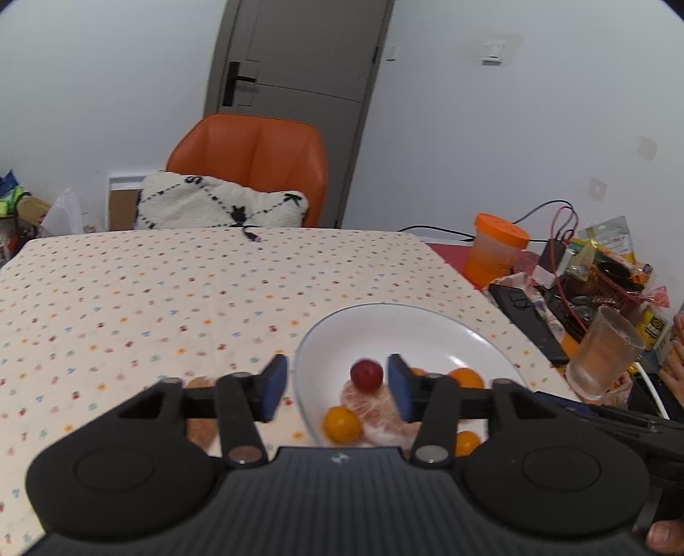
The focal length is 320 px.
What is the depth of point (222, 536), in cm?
3.6
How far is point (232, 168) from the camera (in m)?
0.837
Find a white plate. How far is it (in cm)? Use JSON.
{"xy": [433, 342], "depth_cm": 29.9}
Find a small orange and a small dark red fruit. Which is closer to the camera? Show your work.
Small orange: at (340, 423), depth ~ 18.5 cm
Small dark red fruit: at (367, 371), depth ~ 21.4 cm
Depths: 18.5 < 21.4
Closer: small orange
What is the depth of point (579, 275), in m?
0.553
